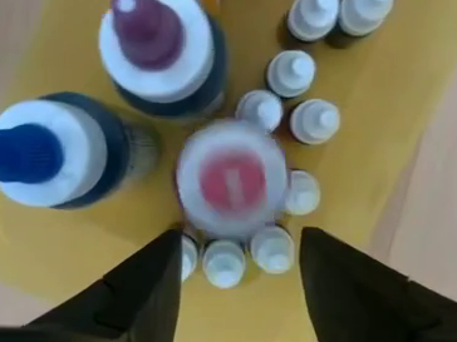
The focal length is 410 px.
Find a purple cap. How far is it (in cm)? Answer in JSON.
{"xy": [147, 23], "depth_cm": 8.8}
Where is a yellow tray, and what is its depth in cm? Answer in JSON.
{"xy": [47, 249], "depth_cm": 21.1}
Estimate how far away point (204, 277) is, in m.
0.208
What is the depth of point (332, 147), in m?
0.206
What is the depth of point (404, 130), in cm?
20.7
